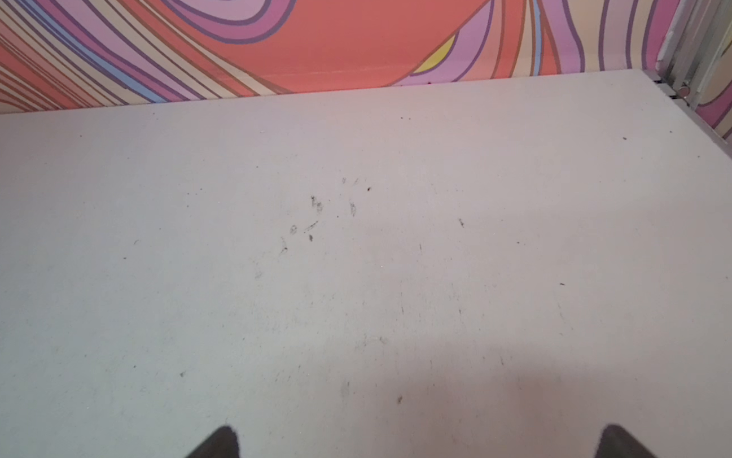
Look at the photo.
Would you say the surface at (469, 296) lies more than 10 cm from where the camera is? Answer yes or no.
Yes.
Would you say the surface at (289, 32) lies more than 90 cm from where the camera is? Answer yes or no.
No.
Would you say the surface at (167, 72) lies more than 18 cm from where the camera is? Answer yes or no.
Yes.
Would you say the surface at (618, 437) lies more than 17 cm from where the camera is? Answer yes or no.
No.
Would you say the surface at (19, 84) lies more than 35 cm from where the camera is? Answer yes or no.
Yes.
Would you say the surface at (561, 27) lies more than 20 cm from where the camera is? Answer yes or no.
Yes.
